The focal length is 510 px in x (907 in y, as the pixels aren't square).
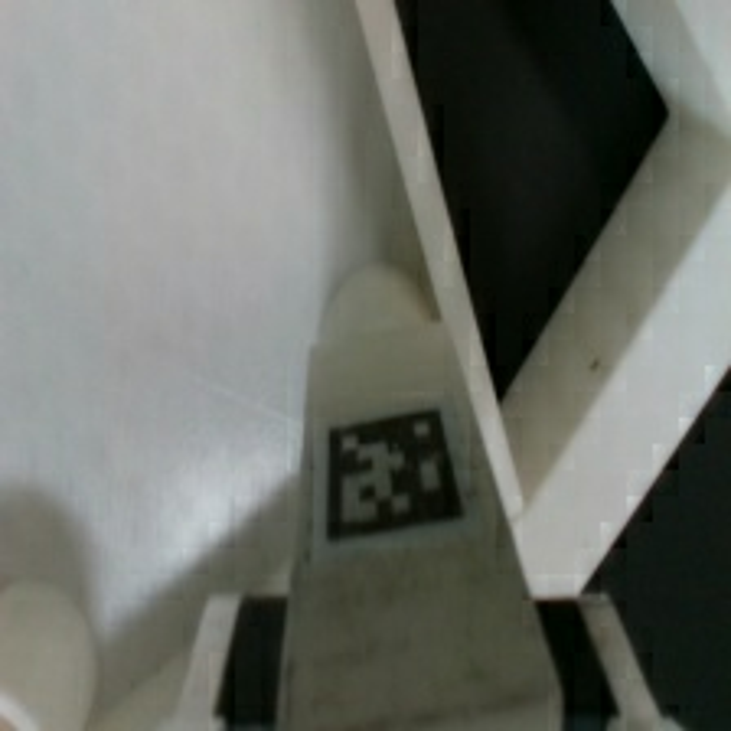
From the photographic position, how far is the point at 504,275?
0.453ft

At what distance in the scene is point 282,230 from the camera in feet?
0.389

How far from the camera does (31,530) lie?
13.4 cm

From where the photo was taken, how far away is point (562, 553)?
4.86 inches

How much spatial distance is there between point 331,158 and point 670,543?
4.91 inches

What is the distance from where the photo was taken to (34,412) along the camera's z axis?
127 mm

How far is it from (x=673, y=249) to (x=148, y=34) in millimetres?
116

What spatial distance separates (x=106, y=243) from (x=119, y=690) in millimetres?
73

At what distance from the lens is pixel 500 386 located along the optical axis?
0.477 feet

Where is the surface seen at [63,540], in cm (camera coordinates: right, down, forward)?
(-8.0, 2.6, 13.5)

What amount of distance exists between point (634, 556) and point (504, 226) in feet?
0.248

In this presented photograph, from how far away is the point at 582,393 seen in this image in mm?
122

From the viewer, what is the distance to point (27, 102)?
0.363 ft

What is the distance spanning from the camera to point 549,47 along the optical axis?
0.412ft

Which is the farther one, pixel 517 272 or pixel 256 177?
pixel 517 272

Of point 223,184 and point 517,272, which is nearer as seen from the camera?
point 223,184

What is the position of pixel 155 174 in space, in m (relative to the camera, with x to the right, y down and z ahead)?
(-0.048, -0.023, 0.115)

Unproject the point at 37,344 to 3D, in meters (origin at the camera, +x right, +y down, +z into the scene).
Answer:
(-0.079, -0.002, 0.123)

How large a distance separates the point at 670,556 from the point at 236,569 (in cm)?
13.1

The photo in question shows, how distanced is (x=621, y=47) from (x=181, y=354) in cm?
11.5
